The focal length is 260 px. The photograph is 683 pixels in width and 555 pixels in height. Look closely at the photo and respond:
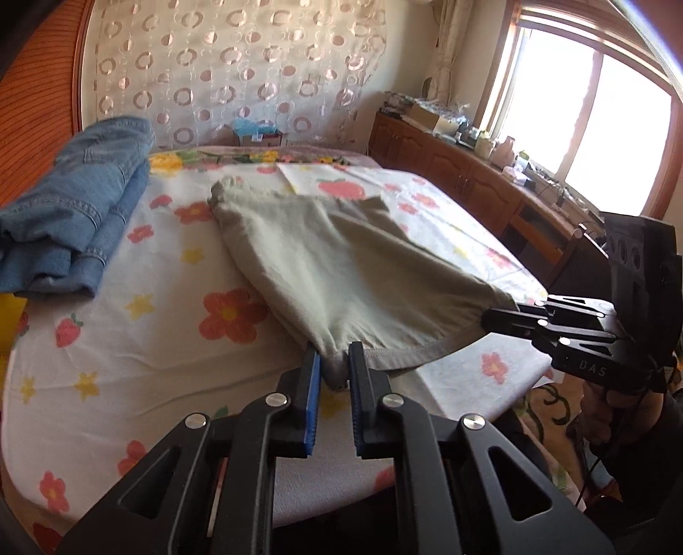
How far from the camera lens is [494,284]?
12.30 inches

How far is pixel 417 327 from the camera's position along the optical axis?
16.0 cm

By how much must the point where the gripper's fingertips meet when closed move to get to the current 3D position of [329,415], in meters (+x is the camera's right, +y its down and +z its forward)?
(-0.003, 0.047, 0.025)

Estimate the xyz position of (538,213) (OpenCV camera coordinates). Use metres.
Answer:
(1.043, -0.383, 1.012)

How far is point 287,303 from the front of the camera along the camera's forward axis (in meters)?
0.134

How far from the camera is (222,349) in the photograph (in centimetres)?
17.2

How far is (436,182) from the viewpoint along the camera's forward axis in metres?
1.553

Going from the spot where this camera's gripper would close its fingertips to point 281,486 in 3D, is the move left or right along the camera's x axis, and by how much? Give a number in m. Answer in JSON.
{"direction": "left", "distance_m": 0.030}

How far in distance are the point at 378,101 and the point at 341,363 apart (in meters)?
2.386

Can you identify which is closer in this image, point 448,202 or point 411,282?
point 411,282

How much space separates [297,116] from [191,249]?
198.0cm

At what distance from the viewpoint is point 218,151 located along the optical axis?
1115 millimetres

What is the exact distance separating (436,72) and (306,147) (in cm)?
135.2

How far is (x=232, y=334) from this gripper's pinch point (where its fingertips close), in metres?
0.092

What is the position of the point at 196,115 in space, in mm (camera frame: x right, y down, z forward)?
(-999, -1246, 1403)

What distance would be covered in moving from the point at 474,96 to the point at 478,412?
2.185 metres

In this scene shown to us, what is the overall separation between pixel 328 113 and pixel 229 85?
828 mm

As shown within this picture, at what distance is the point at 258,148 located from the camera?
123.3 cm

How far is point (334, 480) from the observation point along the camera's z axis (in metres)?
0.125

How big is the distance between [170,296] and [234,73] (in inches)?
77.28

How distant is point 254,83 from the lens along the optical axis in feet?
4.658

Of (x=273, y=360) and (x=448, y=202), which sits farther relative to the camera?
(x=448, y=202)

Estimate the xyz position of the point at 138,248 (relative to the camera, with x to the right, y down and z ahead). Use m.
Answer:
(-0.208, -0.042, 0.220)

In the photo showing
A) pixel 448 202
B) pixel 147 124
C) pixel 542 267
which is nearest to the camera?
pixel 147 124

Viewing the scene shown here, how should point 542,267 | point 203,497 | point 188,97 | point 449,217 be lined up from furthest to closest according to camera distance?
point 188,97 > point 542,267 > point 449,217 > point 203,497

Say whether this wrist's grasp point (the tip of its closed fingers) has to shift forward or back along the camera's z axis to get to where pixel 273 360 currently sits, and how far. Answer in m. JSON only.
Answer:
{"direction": "forward", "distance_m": 0.045}

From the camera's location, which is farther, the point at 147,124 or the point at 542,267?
the point at 542,267
